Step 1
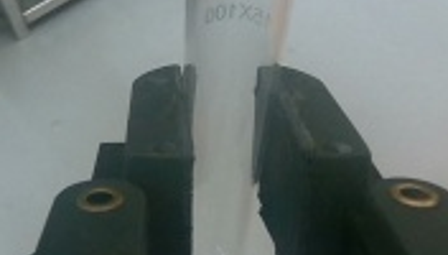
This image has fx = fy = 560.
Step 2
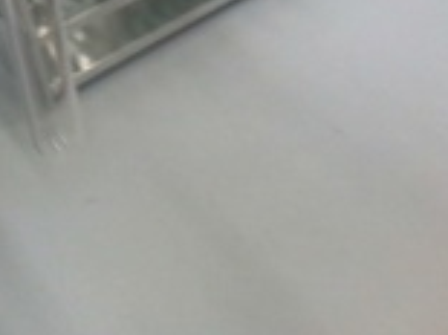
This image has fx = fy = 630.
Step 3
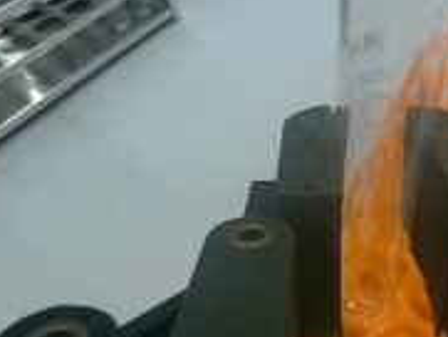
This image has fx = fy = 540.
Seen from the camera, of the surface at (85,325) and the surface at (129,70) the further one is the surface at (129,70).
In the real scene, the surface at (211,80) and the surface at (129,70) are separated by 63 millimetres, point to point.
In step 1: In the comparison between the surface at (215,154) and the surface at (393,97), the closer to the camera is the surface at (215,154).
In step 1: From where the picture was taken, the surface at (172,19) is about 281 millimetres away.
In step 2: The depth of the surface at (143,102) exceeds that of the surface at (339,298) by 76 millimetres.
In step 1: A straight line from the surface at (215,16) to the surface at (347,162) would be 27 millimetres long.
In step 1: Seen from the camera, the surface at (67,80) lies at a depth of 258 millimetres.
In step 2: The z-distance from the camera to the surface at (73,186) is 271 millimetres.
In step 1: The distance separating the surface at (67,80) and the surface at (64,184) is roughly 60 millimetres.
